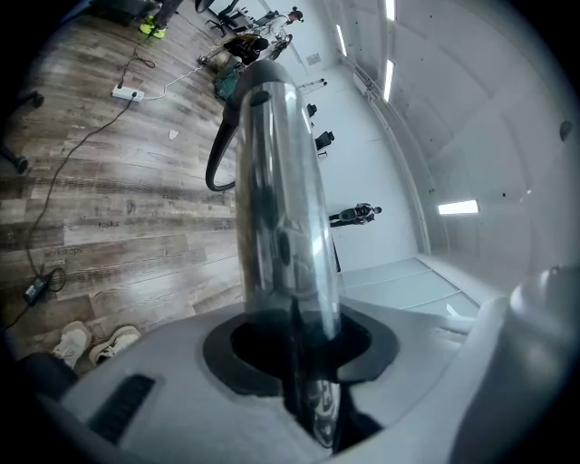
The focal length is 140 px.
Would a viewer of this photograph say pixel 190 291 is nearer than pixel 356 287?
Yes

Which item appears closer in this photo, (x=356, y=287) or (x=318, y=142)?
(x=356, y=287)

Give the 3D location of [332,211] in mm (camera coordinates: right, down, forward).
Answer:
(1176, -605, 4231)

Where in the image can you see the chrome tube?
(282,218)

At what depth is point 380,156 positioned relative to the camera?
138.15 inches

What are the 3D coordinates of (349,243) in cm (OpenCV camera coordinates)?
(168.7, 39.4, 408.1)

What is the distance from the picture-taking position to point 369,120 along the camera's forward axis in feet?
11.332

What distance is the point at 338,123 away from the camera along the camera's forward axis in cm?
384.7

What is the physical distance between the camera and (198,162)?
824mm

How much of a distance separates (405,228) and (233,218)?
4.437 metres

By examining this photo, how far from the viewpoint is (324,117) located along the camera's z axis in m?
3.982

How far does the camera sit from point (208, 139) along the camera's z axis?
94.2cm

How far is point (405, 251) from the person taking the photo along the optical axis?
3425 mm

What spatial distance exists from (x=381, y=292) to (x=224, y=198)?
297.5 centimetres

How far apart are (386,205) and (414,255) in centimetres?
173.1

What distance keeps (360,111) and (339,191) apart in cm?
302.4

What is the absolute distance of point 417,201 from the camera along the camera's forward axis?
2.866m

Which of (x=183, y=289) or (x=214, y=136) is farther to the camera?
(x=214, y=136)
